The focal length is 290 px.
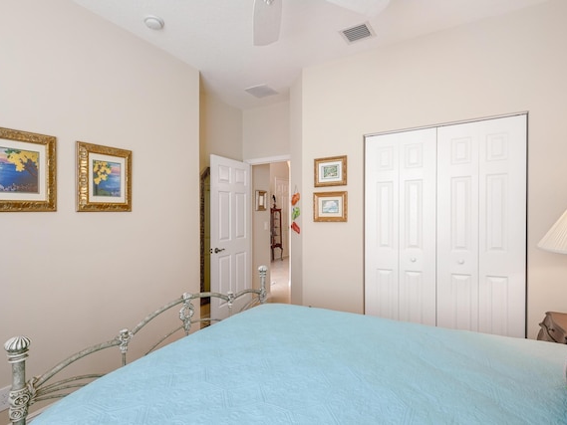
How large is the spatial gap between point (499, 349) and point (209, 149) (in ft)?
11.0

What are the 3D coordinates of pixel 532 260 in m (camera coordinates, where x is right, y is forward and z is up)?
(1.80, 2.06, -0.35)

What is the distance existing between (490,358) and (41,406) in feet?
8.76

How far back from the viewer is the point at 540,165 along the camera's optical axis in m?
2.04

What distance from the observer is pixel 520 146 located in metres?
2.10

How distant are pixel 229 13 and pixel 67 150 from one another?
1509mm

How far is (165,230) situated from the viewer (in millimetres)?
2759

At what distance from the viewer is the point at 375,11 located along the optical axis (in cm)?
173

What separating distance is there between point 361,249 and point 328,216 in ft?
1.46

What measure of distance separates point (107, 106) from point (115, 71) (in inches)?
12.0

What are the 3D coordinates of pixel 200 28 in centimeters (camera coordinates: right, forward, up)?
(-65, 234, 146)

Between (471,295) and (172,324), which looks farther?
(172,324)

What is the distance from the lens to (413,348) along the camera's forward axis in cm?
122

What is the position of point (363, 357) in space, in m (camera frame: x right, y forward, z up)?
(0.32, 1.15, -0.57)

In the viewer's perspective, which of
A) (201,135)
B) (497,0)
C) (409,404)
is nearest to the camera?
(409,404)

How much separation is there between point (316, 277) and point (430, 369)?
6.23 feet

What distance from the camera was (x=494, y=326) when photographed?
2188 mm

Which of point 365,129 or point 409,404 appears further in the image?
point 365,129

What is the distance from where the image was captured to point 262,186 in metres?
4.66

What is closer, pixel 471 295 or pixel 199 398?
pixel 199 398

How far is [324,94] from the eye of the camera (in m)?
2.90

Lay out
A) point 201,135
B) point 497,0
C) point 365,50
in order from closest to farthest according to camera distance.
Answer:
point 497,0 → point 365,50 → point 201,135

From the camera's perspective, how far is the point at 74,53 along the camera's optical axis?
6.86 ft
